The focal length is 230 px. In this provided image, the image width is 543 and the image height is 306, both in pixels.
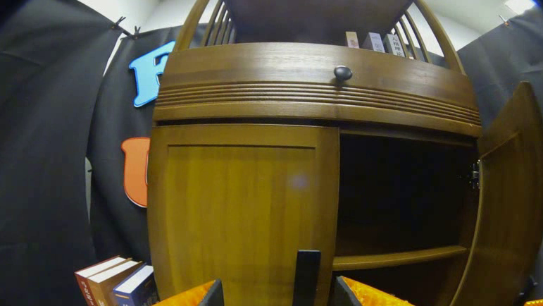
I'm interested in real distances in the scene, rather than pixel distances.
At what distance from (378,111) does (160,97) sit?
1.102ft

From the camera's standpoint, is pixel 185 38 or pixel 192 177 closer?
pixel 192 177

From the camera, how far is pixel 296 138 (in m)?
0.305

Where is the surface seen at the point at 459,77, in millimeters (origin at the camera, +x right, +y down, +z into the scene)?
(369, -193, 312)

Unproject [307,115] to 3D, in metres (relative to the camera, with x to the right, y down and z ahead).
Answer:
(0.049, -0.060, 0.307)

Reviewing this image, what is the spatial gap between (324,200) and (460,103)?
337 millimetres

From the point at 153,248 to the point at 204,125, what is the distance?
23.1 cm

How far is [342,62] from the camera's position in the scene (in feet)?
1.071

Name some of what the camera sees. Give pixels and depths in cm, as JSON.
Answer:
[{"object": "wooden shoe cabinet", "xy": [315, 89], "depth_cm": 31.6}]

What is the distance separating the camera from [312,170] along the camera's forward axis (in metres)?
0.302

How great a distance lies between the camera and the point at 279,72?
12.78 inches

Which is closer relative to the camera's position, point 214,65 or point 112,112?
point 214,65

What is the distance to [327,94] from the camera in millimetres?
314

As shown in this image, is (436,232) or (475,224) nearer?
(475,224)

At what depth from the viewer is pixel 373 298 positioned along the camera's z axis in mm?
90

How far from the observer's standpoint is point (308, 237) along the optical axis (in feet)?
0.963

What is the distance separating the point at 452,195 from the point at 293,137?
0.362 metres

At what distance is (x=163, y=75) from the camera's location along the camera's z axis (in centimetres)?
33.4
